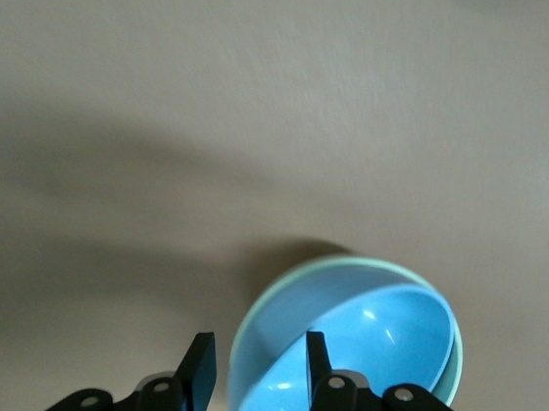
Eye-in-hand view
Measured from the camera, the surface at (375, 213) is 25 cm away.
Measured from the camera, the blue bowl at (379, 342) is 25 cm away.
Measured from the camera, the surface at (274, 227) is 24 cm away.
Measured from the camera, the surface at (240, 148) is 23 cm away.
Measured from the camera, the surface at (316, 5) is 21 cm away.
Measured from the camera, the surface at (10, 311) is 23 cm away.
